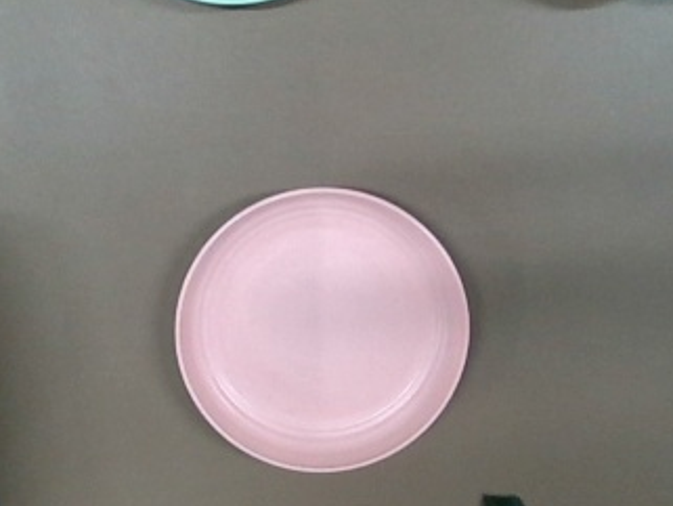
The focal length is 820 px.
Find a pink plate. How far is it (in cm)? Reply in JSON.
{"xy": [323, 322], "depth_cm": 57.2}
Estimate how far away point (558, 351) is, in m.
0.584
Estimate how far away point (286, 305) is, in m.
0.569
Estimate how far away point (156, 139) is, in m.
0.551
